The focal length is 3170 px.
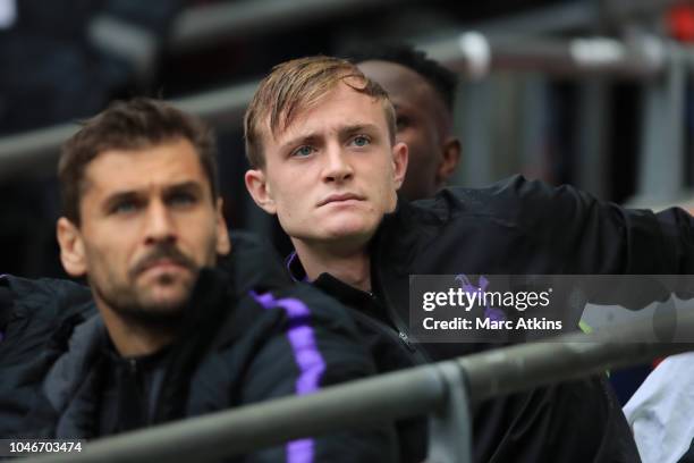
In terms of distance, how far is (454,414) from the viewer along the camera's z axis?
4473 millimetres

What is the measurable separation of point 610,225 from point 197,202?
65.6 inches

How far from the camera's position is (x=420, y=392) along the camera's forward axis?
14.2 ft

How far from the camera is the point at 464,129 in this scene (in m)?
13.4

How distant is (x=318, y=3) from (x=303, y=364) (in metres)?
9.80

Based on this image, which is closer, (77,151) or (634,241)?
(77,151)

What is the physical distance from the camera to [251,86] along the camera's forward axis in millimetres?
11195

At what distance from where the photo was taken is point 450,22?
16.0 metres

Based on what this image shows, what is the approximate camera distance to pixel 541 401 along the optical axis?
6156 millimetres

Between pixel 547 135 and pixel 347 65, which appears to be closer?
pixel 347 65

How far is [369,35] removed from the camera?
1576cm

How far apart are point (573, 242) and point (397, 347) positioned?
889 mm

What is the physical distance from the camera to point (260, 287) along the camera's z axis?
502cm

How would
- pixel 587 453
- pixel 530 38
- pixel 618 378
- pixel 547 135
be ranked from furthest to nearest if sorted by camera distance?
pixel 547 135, pixel 530 38, pixel 618 378, pixel 587 453

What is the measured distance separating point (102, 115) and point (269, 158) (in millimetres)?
1247

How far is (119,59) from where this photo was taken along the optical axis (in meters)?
12.5

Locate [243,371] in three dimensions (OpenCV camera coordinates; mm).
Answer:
(-156, 211, 4770)

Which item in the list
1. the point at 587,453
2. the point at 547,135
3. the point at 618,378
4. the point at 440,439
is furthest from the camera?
the point at 547,135

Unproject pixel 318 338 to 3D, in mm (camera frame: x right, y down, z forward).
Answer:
(-44, 162, 4777)

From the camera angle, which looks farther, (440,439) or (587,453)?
(587,453)

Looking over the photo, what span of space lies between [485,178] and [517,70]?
35.1 inches

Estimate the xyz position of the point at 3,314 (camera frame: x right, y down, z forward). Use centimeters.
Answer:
(-61, 15, 567)

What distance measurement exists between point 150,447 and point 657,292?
8.68ft
